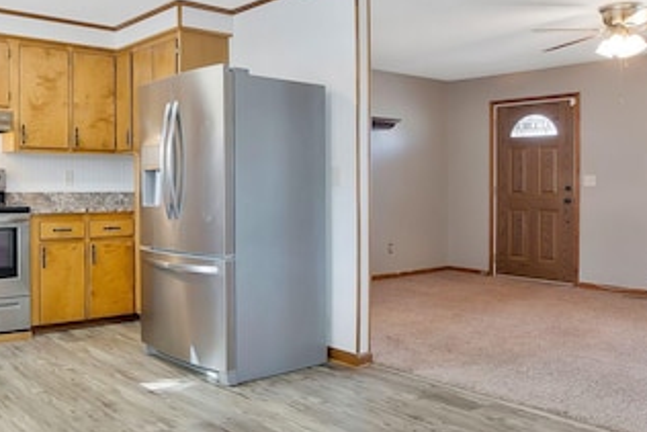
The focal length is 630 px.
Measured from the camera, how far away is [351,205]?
4.01m

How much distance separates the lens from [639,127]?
7045mm

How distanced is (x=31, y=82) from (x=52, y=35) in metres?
0.44

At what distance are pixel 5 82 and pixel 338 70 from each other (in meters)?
2.56

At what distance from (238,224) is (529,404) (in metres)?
1.80

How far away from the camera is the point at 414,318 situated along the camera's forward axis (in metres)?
5.57

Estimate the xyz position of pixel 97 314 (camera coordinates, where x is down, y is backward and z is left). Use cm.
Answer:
(80, -489, 183)

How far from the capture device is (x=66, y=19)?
472cm

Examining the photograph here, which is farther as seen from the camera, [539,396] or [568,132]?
[568,132]

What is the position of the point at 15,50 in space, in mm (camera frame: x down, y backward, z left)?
(-1288, -4502, 2392)

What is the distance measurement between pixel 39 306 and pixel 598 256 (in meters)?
5.81

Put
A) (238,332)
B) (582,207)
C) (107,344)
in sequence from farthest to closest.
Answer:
(582,207) → (107,344) → (238,332)

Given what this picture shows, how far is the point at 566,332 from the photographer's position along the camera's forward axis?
17.4 feet

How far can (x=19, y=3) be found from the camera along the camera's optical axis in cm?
424

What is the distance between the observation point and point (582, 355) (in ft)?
15.2

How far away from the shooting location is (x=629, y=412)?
3521 millimetres

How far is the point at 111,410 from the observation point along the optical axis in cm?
312

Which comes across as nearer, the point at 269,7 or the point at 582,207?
the point at 269,7

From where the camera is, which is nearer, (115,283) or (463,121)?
(115,283)

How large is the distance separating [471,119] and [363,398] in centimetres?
554

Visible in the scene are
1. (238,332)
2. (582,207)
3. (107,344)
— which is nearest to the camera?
(238,332)

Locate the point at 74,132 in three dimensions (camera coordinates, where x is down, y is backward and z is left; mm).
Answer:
(-683, -4840, 2032)

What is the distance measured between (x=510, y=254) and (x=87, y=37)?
18.2 ft
